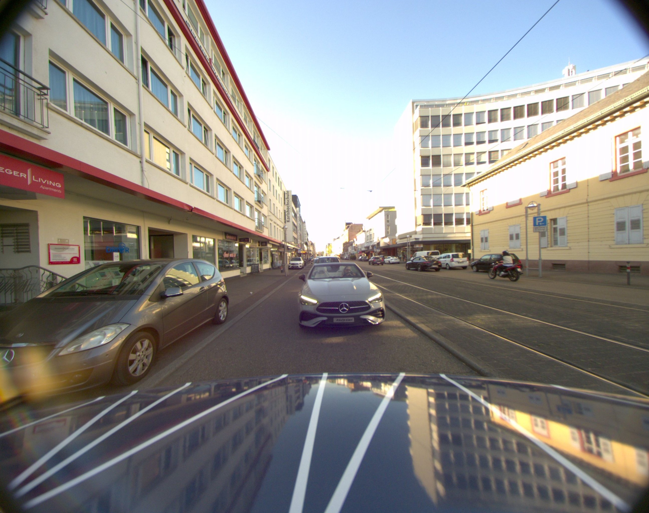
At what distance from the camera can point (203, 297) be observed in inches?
181

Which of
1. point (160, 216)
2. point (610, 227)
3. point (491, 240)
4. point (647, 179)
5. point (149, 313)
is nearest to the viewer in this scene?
point (149, 313)

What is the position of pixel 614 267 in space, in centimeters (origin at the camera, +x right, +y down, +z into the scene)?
(1623, 45, 1282)

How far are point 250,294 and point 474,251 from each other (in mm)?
23921

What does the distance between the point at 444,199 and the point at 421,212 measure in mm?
4176

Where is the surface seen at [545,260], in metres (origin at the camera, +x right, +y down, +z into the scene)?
(16.16, 0.09, 16.76)

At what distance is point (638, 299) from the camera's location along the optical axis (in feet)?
24.8

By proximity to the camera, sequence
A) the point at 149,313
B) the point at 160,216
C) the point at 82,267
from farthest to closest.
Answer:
1. the point at 160,216
2. the point at 82,267
3. the point at 149,313

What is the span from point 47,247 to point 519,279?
1775 centimetres

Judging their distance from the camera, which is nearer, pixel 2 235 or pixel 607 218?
pixel 2 235

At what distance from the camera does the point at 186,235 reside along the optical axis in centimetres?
1114

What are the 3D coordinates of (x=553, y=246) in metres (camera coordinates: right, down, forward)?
(16.34, -0.92, 16.33)

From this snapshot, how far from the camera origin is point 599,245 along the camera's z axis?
13.5 m

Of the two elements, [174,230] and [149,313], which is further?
[174,230]

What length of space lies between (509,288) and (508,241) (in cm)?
1335

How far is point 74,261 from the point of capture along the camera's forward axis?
5.98 metres

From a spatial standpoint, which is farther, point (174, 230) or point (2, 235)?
point (174, 230)

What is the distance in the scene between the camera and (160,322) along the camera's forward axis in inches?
131

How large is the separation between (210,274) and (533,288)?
13.3 meters

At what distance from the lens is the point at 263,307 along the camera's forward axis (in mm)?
7936

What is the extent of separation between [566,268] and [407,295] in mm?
14548

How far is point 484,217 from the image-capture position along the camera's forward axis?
22761 millimetres

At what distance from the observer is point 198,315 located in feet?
14.6
